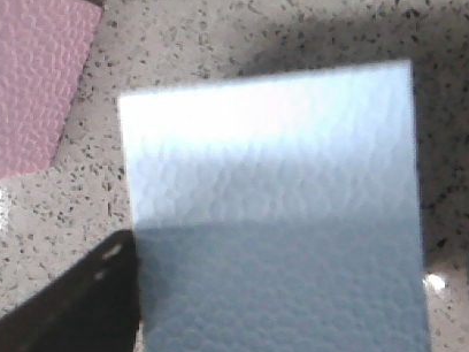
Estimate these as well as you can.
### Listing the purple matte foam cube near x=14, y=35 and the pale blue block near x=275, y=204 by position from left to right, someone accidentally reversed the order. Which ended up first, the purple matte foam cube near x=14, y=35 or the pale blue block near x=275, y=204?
the pale blue block

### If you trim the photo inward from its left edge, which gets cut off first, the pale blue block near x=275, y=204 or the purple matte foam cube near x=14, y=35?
the purple matte foam cube

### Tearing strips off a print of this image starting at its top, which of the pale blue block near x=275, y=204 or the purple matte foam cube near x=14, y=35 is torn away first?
the purple matte foam cube

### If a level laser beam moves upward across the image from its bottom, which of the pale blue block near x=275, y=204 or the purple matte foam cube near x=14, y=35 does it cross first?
the pale blue block

